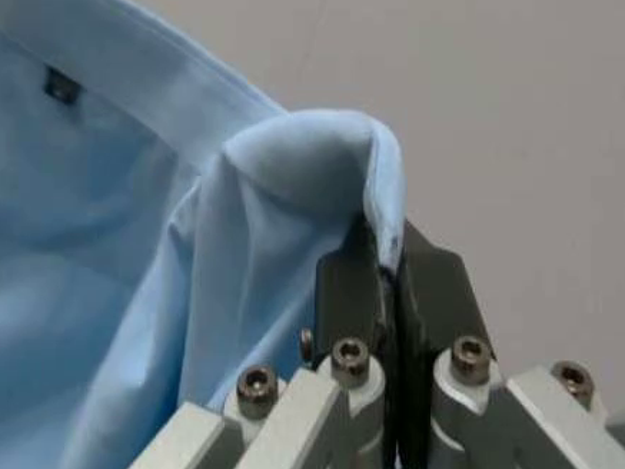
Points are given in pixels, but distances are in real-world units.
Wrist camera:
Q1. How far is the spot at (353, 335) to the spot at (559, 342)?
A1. 16.7 in.

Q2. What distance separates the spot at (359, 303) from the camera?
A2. 4.0 in.

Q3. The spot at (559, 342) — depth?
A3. 17.4 in.

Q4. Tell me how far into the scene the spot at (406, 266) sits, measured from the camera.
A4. 4.4 in.

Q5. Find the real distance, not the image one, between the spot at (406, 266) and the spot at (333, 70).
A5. 18.3 in.

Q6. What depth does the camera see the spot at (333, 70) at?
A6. 21.6 in.

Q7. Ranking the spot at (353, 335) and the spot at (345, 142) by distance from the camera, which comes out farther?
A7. The spot at (345, 142).

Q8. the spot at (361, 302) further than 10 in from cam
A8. No.

